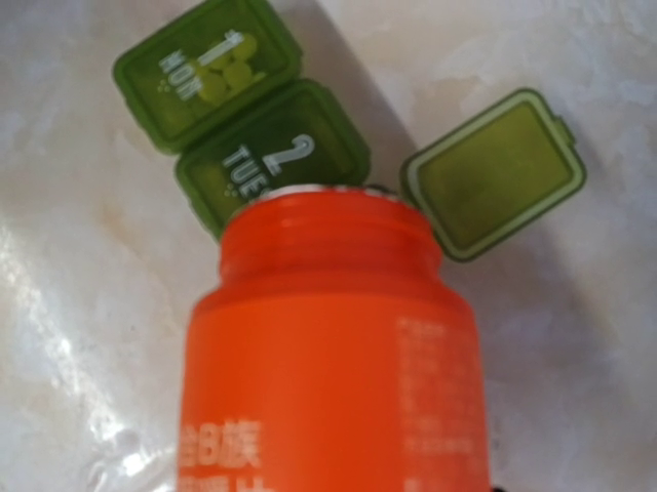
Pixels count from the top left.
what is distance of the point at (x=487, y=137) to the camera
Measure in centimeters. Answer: Roughly 12.0 cm from the viewpoint.
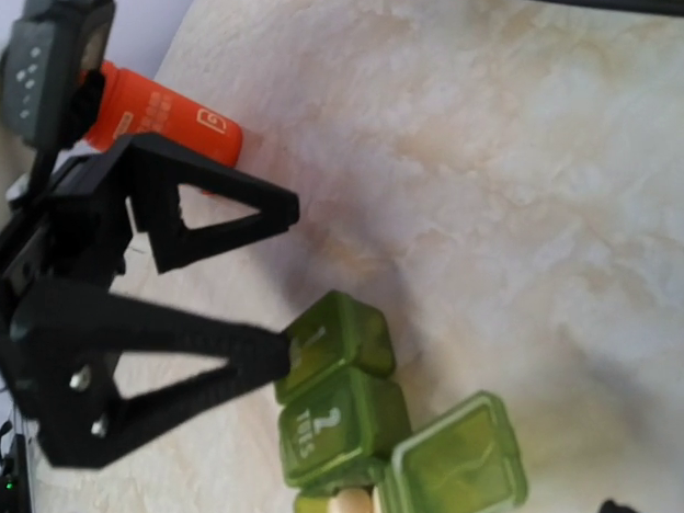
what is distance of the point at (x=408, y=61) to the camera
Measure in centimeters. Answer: Roughly 24.1 cm from the viewpoint.
